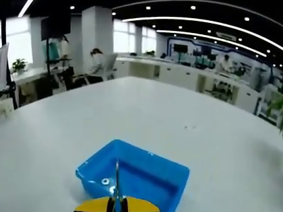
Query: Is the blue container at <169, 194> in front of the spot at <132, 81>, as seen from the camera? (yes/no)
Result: Yes
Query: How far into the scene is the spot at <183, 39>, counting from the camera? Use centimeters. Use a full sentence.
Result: Relative to the camera, the spot at <183, 39> sits at a depth of 582.0 cm.
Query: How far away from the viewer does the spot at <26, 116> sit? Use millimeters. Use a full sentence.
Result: The z-distance from the camera to the spot at <26, 116> is 444 mm.
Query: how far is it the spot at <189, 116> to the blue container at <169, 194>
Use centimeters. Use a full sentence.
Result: A string stretched from the spot at <189, 116> to the blue container at <169, 194> would measure 38.5 cm.
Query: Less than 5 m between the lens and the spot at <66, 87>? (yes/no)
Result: Yes
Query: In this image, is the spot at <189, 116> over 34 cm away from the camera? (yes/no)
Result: Yes
